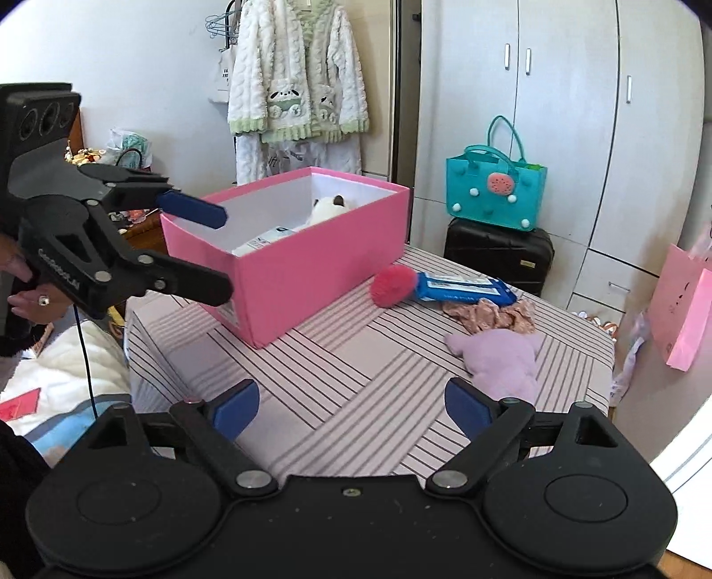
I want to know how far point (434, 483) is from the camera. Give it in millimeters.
About 55 mm.
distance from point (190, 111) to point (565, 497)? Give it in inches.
Around 71.2 in.
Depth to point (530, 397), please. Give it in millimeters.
About 259 mm.
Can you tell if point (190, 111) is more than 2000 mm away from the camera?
No
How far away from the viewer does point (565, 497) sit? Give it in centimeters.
Roughly 4.2 cm from the viewpoint.
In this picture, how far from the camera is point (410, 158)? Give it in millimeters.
That's 1289 mm.
